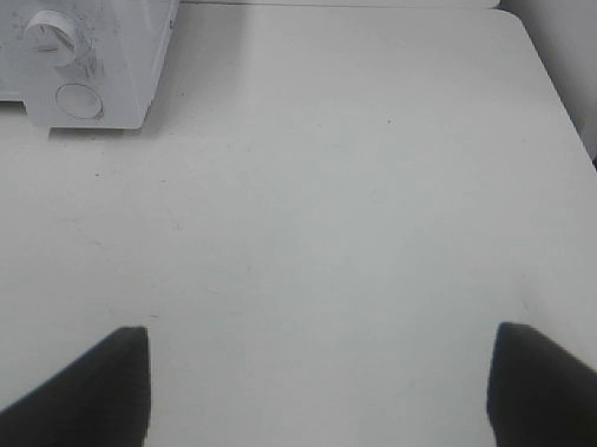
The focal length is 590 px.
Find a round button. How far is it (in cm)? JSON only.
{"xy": [78, 100], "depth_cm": 48.8}
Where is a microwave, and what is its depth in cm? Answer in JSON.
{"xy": [57, 33], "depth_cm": 42.4}
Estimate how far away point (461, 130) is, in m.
0.558
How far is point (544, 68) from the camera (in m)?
0.631
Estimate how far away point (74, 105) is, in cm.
49.2
